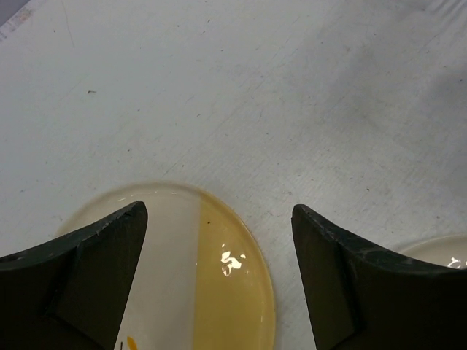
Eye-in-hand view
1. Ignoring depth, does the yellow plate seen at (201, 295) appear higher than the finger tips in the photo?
No.
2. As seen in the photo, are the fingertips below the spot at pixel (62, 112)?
Yes.
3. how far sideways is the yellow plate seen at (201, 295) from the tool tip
Left: 1.5 centimetres.
